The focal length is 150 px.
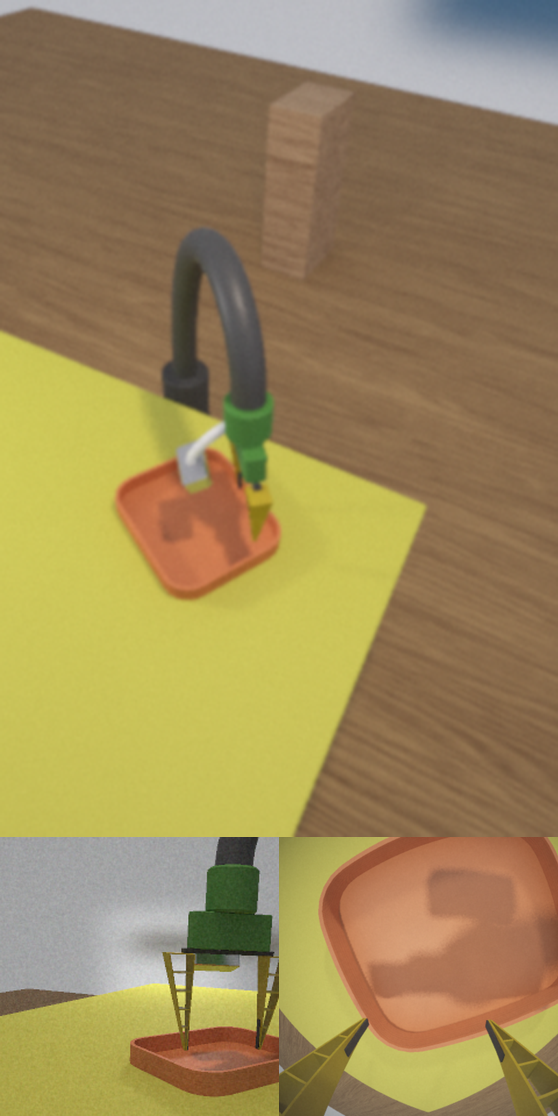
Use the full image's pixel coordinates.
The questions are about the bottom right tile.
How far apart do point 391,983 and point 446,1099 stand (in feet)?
0.791

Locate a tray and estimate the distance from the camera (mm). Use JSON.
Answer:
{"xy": [451, 935], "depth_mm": 126}

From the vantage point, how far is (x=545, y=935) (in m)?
0.109

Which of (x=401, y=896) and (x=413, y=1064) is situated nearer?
(x=401, y=896)

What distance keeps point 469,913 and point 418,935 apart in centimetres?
4.9

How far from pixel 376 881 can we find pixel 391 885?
0.018m

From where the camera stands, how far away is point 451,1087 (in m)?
0.197

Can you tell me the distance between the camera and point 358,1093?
61.53 inches

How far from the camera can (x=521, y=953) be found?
11.9 centimetres

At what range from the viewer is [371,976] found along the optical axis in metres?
0.151

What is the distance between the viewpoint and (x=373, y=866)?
0.114m

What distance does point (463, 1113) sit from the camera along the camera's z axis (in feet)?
4.690

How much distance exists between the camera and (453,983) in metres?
0.139

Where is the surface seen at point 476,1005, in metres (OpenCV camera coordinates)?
(0.058, 0.029, 0.143)

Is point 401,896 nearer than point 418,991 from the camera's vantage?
Yes

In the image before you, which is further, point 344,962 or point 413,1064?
point 413,1064

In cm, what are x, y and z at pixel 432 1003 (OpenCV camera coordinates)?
(1.4, 2.7, 14.9)

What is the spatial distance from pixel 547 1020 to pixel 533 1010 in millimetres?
69
